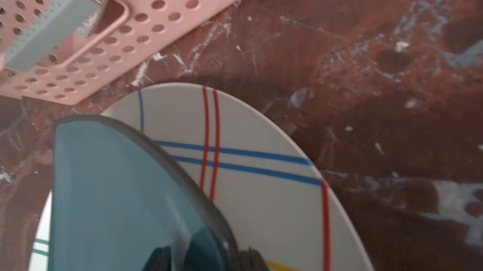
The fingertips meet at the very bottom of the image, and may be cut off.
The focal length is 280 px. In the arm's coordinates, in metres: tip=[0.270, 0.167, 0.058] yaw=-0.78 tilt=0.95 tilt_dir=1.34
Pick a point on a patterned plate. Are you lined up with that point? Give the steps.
Patterned plate: at (247, 164)
Spot straight below the gripper: (218, 262)
Offset right in the image ~ -0.011 m (measured parallel to the ground, though from here the point appears right of the landing spot)
Offset up in the image ~ 0.034 m
Image right, in the arm's axes = (cos(yaw), sin(yaw)) = (cos(-0.78), sin(-0.78)) = (0.711, -0.703)
Image up, in the arm's axes = (-sin(yaw), cos(yaw)) = (0.703, 0.711)
Move = offset right * image right + offset up * image up = -0.011 * (0.711, -0.703) + 0.034 * (0.703, 0.711) = (0.016, 0.032) m
New position = tip + move = (0.270, 0.167) + (0.016, 0.032) = (0.286, 0.199) m
Length of the move = sqrt(0.016**2 + 0.032**2) = 0.036 m
Lined up (within 0.02 m)? 0.036 >= 0.02, so no
